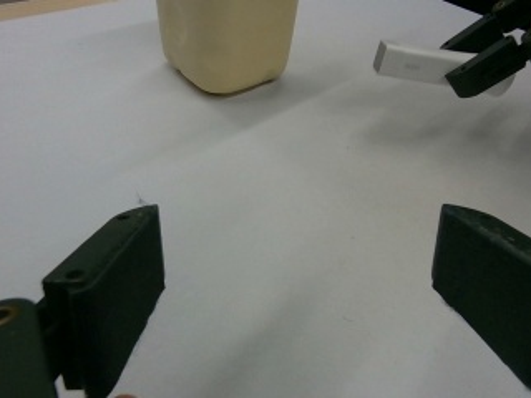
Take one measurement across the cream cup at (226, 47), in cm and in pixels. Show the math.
True span ~ 9.7 cm
Endpoints: (163, 47), (289, 47)
Span in the image = 289 - 163 = 126 px
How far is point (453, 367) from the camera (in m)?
0.155
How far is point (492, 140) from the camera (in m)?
0.282
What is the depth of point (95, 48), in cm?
30.8
